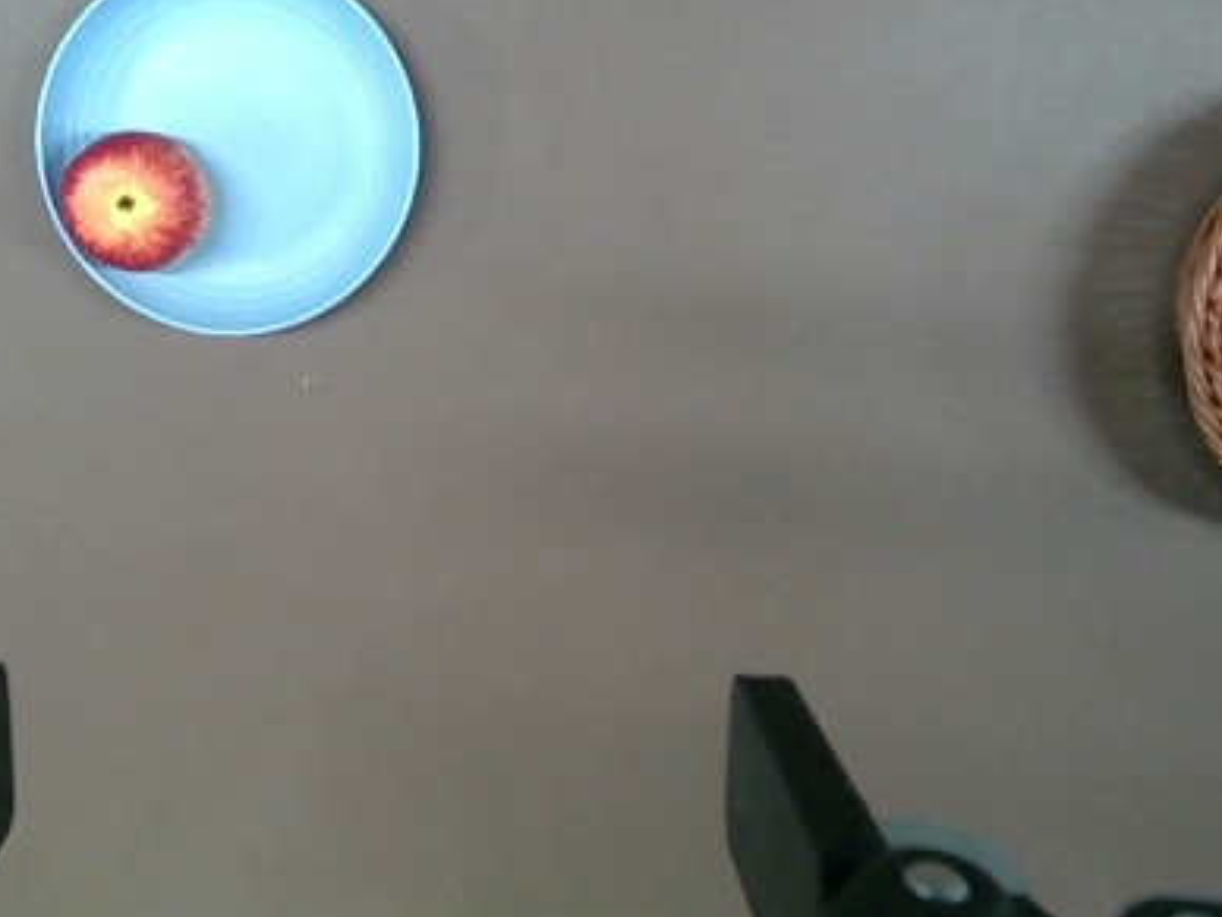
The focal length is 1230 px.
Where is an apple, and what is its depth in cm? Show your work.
Location: (133, 190)
Edge pixels: (61, 200), (209, 200)
Apparent span = 209 - 61 = 148 px
Actual span ~ 7.2 cm
Depth = focal length * actual span / apparent span = 1230 * 7.2 / 148 = 59.8 cm
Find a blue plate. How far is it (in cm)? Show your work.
Location: (231, 51)
Edge pixels: (40, 123), (416, 161)
Apparent span = sqrt((416 - 40)**2 + (161 - 123)**2) = 378 px
Actual span ~ 19.7 cm
Depth = focal length * actual span / apparent span = 1230 * 19.7 / 378 = 64.1 cm
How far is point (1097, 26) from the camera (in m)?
0.65
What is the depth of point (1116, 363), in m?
0.68
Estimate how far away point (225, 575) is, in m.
0.69
